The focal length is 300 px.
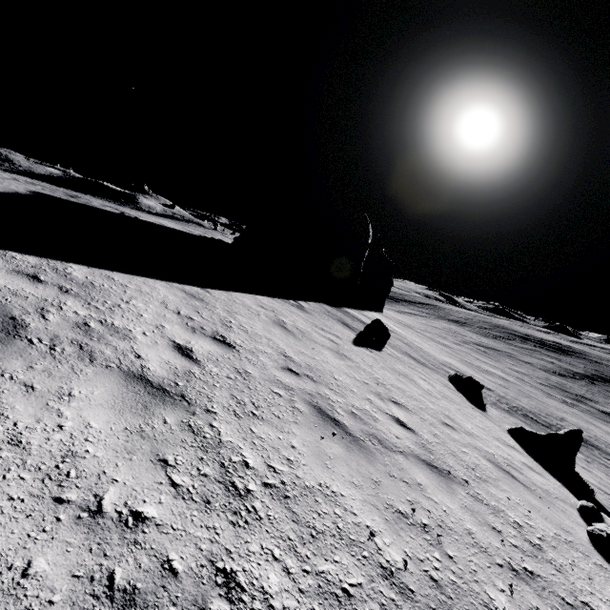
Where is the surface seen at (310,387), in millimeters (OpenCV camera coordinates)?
(93, 1463, 5414)

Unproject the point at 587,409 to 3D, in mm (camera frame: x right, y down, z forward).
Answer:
(23381, 8635, 25234)

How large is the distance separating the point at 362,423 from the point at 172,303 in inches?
166

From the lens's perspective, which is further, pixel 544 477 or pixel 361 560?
pixel 544 477

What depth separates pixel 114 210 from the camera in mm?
17672

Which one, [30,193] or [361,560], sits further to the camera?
[30,193]

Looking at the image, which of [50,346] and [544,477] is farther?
[544,477]

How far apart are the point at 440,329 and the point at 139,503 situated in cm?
4778

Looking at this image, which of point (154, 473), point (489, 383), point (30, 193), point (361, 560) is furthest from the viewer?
point (489, 383)

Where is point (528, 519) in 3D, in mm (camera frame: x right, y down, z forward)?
(3363, 3234, 4590)

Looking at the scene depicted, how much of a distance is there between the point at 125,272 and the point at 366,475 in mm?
5937

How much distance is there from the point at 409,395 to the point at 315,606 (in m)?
6.57

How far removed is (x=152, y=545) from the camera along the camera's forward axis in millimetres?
1871

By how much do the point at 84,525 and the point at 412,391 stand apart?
801cm

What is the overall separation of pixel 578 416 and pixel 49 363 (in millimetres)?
29582

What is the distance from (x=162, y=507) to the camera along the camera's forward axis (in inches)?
83.7

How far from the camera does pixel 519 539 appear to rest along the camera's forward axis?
3955 mm

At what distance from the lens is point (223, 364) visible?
467 cm

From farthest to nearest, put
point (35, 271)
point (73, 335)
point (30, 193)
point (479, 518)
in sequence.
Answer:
point (30, 193)
point (35, 271)
point (479, 518)
point (73, 335)

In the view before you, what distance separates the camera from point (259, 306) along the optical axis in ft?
31.0

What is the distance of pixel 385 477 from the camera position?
12.7 ft

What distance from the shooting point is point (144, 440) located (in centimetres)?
259

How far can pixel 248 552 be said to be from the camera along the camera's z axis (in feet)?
6.96
